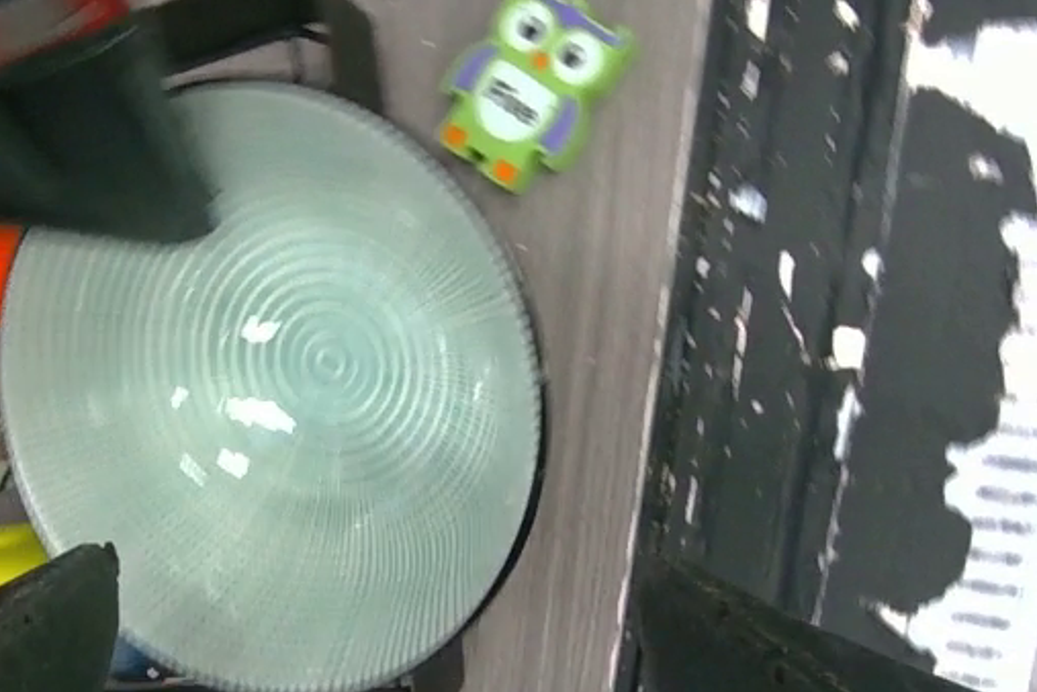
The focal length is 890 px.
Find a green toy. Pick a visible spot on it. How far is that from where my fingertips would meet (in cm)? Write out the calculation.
Where the fingertips would meet: pixel (375, 562), depth ≈ 14.9 cm
Green toy: pixel (526, 80), depth ≈ 32.9 cm
Forward = object depth - fingertip depth = 32.9 - 14.9 = 18.0 cm
Right of the fingertips ≈ 5.3 cm
Down from the fingertips ≈ -15.8 cm
Total distance = √(forward² + right² + down²) = √(18.0² + 5.3² + (-15.8)²) = 24.5 cm
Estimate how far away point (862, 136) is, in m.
0.303
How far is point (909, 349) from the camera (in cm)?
30.2
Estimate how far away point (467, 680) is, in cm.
38.5
